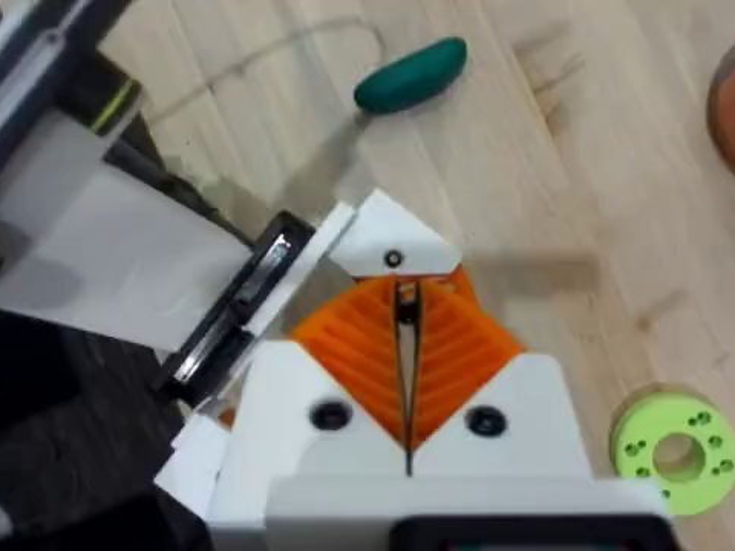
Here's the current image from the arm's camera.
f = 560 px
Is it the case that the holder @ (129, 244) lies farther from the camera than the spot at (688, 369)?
No
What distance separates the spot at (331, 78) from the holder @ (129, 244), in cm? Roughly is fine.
25cm
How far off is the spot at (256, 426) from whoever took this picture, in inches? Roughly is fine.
4in
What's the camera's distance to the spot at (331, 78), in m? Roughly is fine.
0.40m
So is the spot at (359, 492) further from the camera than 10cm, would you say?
No
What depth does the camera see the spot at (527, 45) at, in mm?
375mm
